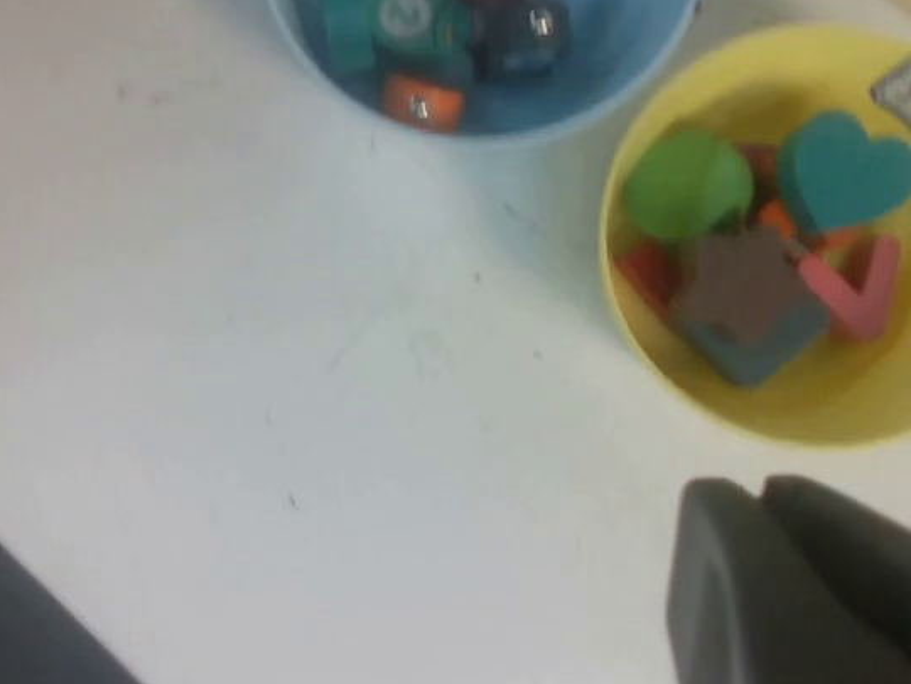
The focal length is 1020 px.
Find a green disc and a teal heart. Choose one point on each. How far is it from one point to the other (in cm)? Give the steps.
Green disc: at (690, 184), depth ≈ 30.0 cm
Teal heart: at (844, 171), depth ≈ 29.1 cm
Gap in the image plane ≈ 4.0 cm
Depth gap = 30.0 - 29.1 = 0.9 cm
Total distance = √(gap in the image plane² + depth gap²) = √(4.0² + 0.9²) = 4.1 cm
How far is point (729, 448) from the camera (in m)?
0.32
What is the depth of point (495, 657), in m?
0.32
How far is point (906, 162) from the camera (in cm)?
29.1
